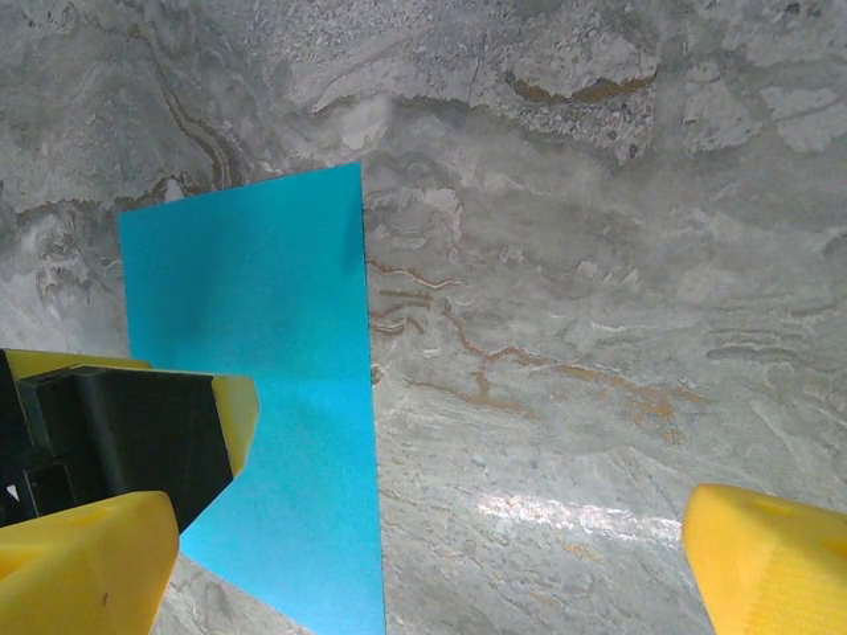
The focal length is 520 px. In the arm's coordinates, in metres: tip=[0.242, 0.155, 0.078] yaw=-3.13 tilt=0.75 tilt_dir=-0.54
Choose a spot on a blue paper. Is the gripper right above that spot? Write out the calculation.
Blue paper: at (245, 277)
Spot straight below the gripper: (573, 429)
Offset right in the picture: about -0.149 m
Offset up in the picture: about 0.045 m
Picture right, in the arm's axes = (cos(yaw), sin(yaw)) = (cos(-3.13), sin(-3.13)) = (-1.000, -0.012)
Picture up, in the arm's axes = (-sin(yaw), cos(yaw)) = (0.012, -1.000)
Move = offset right * picture right + offset up * picture up = -0.149 * (-1.000, -0.012) + 0.045 * (0.012, -1.000) = (0.150, -0.043) m
Target = tip + move = (0.242, 0.155) + (0.150, -0.043) = (0.392, 0.112) m
Length of the move = sqrt(0.150^2 + (-0.043)^2) = 0.156 m
Lined up (within 0.02 m)? 0.156 >= 0.02, so no
